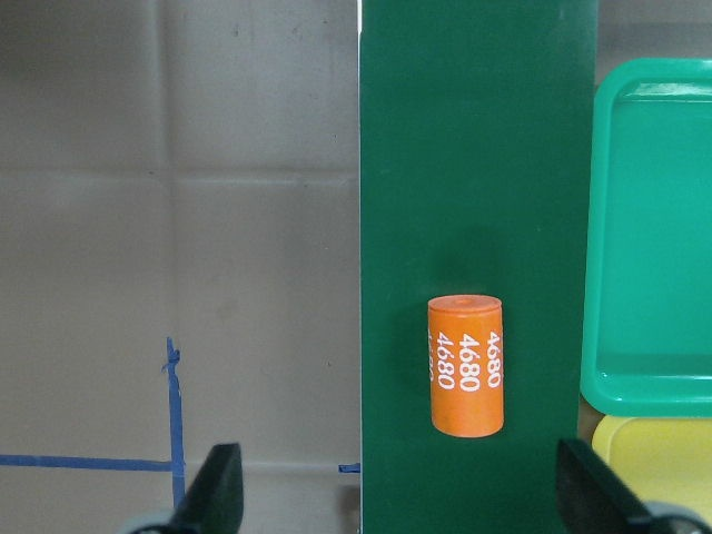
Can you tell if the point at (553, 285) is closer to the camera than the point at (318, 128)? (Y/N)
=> Y
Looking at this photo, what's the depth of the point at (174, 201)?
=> 414 millimetres
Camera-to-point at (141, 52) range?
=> 400 millimetres
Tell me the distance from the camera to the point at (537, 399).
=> 352 millimetres
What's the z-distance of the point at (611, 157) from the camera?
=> 397 millimetres
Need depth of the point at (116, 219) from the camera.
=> 418 millimetres
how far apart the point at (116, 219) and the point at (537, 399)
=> 349 millimetres
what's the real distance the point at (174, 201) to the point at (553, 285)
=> 293 millimetres
